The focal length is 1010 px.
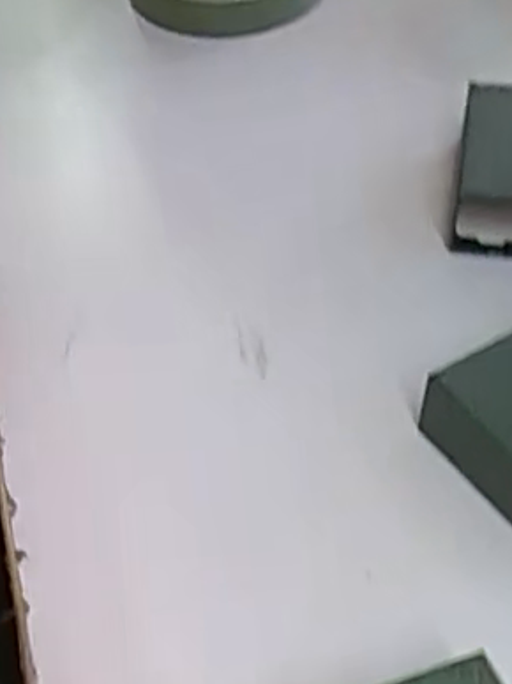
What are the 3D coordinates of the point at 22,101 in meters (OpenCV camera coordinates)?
(-0.145, -0.147, 0.634)

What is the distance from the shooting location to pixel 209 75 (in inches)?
23.86

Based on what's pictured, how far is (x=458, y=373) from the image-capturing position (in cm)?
40.9

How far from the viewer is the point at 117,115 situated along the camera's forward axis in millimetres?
619

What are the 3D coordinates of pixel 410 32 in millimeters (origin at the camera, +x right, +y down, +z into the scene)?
(89, -179, 618)

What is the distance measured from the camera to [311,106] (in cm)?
59.0

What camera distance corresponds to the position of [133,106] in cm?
61.6

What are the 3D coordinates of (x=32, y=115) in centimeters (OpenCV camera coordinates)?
(-13.8, -13.8, 63.4)

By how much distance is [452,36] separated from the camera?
0.626m

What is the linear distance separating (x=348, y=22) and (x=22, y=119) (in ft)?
0.673

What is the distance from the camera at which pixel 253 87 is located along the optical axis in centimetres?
59.8

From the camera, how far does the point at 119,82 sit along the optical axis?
621mm

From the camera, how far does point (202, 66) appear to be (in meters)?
0.608
